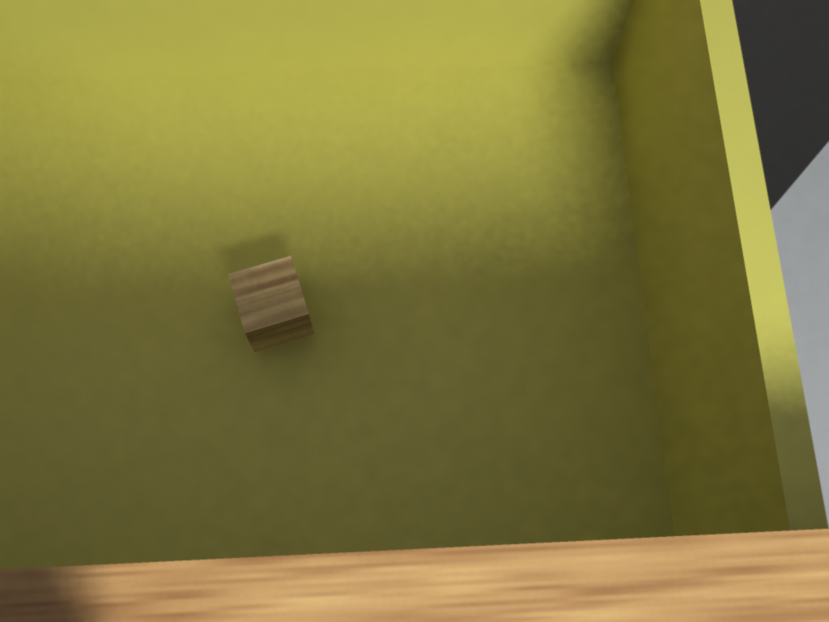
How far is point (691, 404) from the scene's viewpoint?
0.863ft

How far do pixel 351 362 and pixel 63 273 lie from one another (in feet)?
0.316

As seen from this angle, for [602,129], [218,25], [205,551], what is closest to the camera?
[205,551]

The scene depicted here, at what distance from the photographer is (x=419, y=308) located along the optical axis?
307mm

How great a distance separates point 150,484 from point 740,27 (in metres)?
0.537

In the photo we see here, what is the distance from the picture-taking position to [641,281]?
310mm

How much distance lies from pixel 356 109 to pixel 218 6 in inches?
2.26

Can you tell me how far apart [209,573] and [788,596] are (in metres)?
0.097

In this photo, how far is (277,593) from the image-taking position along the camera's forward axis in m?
0.162

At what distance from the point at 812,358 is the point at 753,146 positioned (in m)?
1.413

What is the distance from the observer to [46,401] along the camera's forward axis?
0.971ft

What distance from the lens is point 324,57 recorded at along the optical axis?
325 mm

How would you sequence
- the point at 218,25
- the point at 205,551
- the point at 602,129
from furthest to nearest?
the point at 602,129, the point at 218,25, the point at 205,551

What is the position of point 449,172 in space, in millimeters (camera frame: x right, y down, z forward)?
(12, -45, 322)

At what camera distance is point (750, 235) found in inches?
8.74

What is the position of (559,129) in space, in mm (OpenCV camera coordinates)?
(48, -61, 328)

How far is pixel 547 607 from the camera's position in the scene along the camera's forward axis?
0.531ft

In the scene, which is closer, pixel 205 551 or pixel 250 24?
pixel 205 551

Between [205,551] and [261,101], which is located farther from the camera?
[261,101]

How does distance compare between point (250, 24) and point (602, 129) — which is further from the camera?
point (602, 129)

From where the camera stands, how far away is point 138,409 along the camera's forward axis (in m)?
0.295

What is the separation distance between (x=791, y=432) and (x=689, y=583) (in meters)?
0.059

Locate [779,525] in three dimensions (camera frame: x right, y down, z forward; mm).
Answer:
(77, 45, 206)
